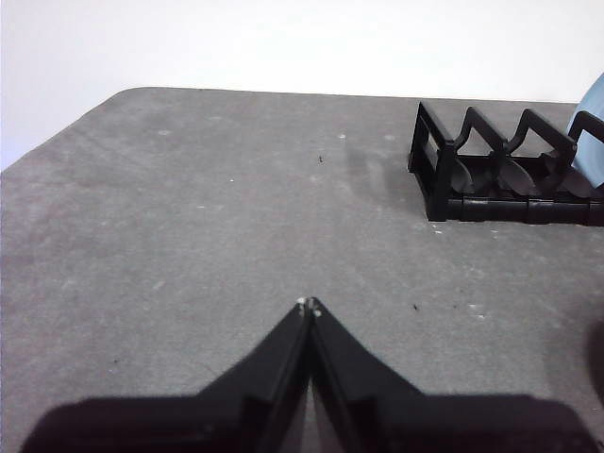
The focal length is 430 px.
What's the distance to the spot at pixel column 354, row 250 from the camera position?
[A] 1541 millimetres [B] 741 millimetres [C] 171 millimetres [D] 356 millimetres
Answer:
[D] 356 millimetres
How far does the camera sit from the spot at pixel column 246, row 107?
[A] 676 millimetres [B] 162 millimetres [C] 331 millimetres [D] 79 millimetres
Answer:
[A] 676 millimetres
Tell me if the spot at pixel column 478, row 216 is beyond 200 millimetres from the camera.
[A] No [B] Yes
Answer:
[B] Yes
